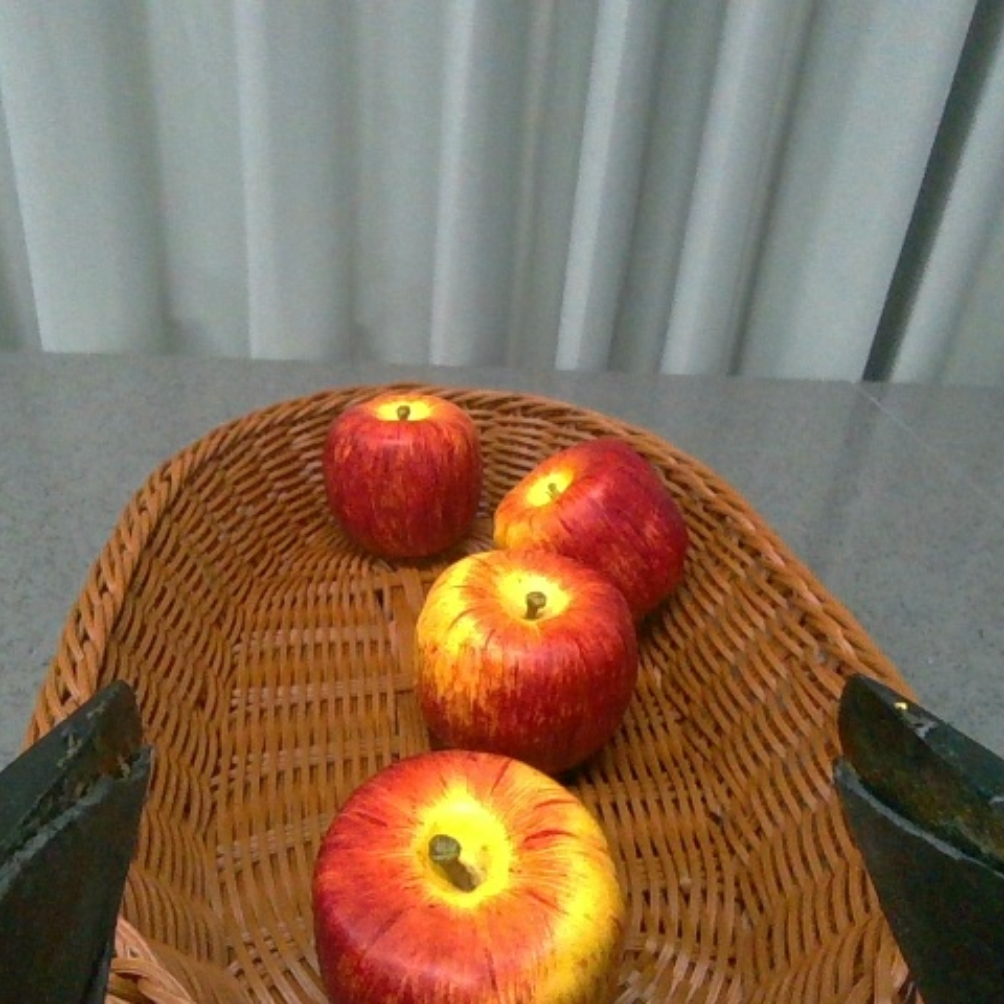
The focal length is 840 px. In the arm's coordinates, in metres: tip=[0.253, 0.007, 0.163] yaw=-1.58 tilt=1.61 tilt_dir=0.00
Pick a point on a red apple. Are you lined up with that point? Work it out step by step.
Red apple: pixel (402, 465)
Spot straight below the gripper: below the picture
Offset right in the picture ~ -0.005 m
Offset up in the picture ~ 0.231 m
Picture right, in the arm's axes = (cos(yaw), sin(yaw)) = (cos(-1.58), sin(-1.58)) = (-0.009, -1.000)
Picture up, in the arm's axes = (-sin(yaw), cos(yaw)) = (1.000, -0.009)
Move = offset right * picture right + offset up * picture up = -0.005 * (-0.009, -1.000) + 0.231 * (1.000, -0.009) = (0.231, 0.003) m
New position = tip + move = (0.253, 0.007) + (0.231, 0.003) = (0.484, 0.010) m
Distance to move = sqrt(0.231**2 + 0.003**2) = 0.231 m
Lined up (within 0.02 m)? 0.231 >= 0.02, so no
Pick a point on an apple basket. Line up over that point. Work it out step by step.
Apple basket: pixel (258, 636)
Spot straight below the gripper: below the picture
Offset right in the picture ~ -0.061 m
Offset up in the picture ~ 0.194 m
Picture right, in the arm's axes = (cos(yaw), sin(yaw)) = (cos(-1.58), sin(-1.58)) = (-0.009, -1.000)
Picture up, in the arm's axes = (-sin(yaw), cos(yaw)) = (1.000, -0.009)
Move = offset right * picture right + offset up * picture up = -0.061 * (-0.009, -1.000) + 0.194 * (1.000, -0.009) = (0.195, 0.059) m
New position = tip + move = (0.253, 0.007) + (0.195, 0.059) = (0.448, 0.066) m
Distance to move = sqrt(0.195**2 + 0.059**2) = 0.204 m
Lined up before moving (within 0.02 m)? 0.204 >= 0.02, so no
